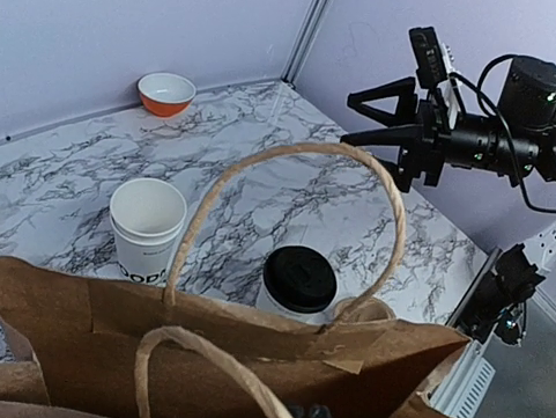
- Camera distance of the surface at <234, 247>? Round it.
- 23 inches
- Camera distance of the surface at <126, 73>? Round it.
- 28 inches
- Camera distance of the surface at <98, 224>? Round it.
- 21 inches
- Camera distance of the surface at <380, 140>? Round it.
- 13 inches
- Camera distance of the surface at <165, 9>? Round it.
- 27 inches
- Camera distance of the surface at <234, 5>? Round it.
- 31 inches
